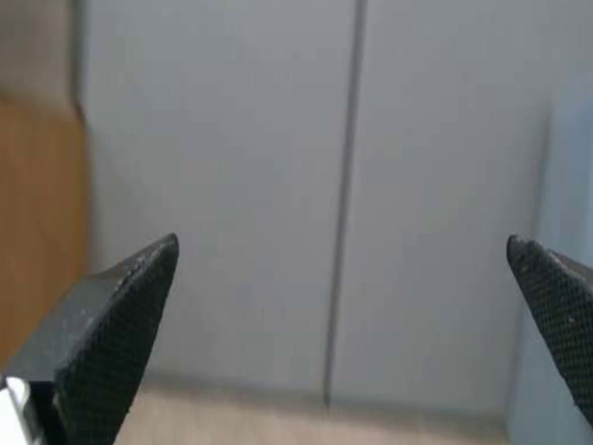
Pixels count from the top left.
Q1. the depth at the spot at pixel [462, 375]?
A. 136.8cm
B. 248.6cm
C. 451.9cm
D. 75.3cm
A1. D.

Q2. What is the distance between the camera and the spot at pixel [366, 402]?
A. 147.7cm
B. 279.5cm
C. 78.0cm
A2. C.

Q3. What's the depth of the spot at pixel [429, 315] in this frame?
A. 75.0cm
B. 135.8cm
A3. A.

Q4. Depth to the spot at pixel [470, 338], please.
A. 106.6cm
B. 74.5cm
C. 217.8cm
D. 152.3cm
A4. B.

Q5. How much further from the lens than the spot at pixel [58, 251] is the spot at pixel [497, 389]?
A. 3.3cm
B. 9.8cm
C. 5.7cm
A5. B.

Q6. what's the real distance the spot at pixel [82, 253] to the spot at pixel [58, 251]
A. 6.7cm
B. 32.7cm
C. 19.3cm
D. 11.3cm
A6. A.

